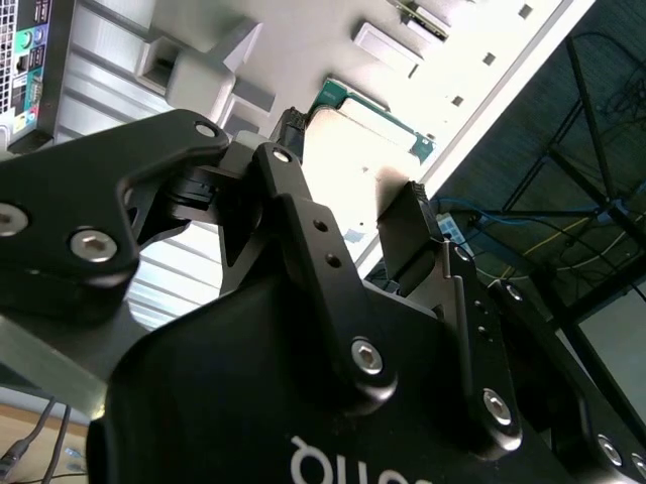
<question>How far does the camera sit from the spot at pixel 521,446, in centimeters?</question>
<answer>Close to 8.0 centimeters.</answer>
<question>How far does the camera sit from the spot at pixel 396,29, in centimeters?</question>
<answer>Close to 30.8 centimeters.</answer>
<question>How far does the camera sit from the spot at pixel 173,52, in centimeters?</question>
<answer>Close to 31.4 centimeters.</answer>
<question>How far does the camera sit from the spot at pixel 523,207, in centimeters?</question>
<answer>Close to 134.9 centimeters.</answer>
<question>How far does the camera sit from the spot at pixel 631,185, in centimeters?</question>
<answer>Close to 131.9 centimeters.</answer>
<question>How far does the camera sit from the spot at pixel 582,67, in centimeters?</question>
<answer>Close to 110.6 centimeters.</answer>
